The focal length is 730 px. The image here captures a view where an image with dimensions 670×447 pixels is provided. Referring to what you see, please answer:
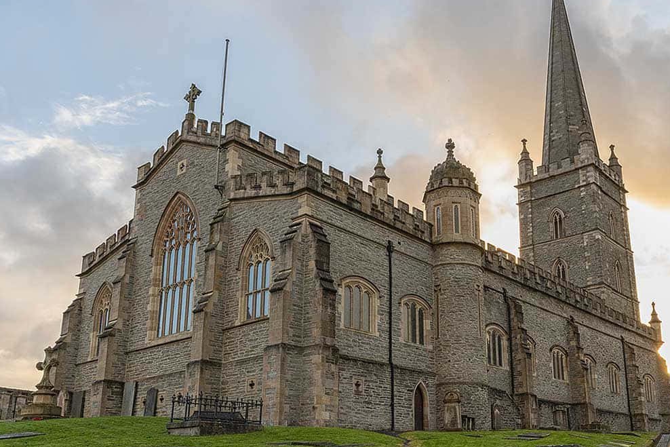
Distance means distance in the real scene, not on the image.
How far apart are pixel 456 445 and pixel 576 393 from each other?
23.9m

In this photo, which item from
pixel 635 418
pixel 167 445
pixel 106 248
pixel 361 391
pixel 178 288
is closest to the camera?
pixel 167 445

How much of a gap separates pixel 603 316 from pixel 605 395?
584cm

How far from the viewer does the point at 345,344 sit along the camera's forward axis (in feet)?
96.3

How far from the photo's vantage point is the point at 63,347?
132 ft

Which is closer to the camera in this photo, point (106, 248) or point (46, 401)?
point (46, 401)

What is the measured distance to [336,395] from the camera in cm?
2740

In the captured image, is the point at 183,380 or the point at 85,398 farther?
the point at 85,398

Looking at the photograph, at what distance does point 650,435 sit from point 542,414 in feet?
20.4

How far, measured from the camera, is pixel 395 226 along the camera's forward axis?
3364cm

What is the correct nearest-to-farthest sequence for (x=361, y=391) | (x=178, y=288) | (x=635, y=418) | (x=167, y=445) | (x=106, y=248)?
(x=167, y=445) → (x=361, y=391) → (x=178, y=288) → (x=106, y=248) → (x=635, y=418)

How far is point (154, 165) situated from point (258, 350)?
14.1 metres

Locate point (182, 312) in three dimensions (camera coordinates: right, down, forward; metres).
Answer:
(-6.88, 4.02, 33.95)

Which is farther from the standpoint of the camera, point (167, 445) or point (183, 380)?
point (183, 380)

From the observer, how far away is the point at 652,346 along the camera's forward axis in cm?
6002

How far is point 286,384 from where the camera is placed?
26979 millimetres

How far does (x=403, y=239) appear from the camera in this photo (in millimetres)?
34116

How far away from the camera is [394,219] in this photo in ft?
111

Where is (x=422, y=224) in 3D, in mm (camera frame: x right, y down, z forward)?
(4248, 66, 35399)

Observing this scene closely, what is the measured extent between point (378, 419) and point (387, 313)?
4.60m

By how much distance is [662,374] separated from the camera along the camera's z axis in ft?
197

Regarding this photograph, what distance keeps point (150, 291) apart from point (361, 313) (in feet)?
36.2

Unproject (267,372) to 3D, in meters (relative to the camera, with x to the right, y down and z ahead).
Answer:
(-2.45, 5.45, 27.30)
